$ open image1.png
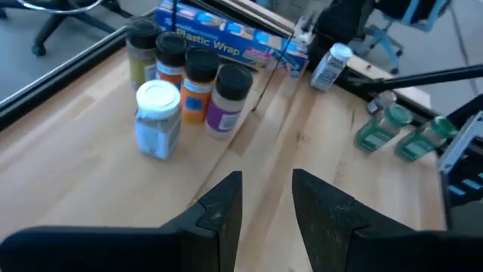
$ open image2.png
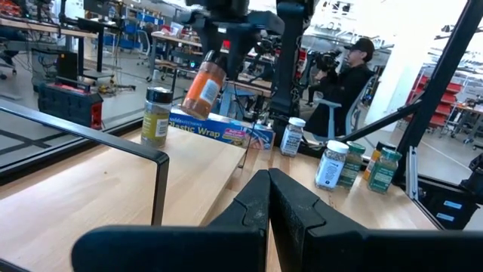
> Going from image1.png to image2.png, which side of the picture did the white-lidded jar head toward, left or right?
right
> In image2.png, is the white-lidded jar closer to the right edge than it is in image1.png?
yes
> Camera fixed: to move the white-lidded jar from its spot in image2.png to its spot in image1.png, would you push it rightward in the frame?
no
